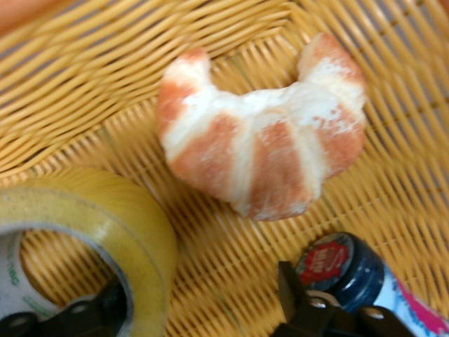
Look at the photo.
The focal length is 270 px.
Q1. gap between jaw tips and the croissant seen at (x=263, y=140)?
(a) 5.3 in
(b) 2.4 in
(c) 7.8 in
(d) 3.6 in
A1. (d)

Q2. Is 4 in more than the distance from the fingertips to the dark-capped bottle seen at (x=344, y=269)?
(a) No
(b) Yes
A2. (b)

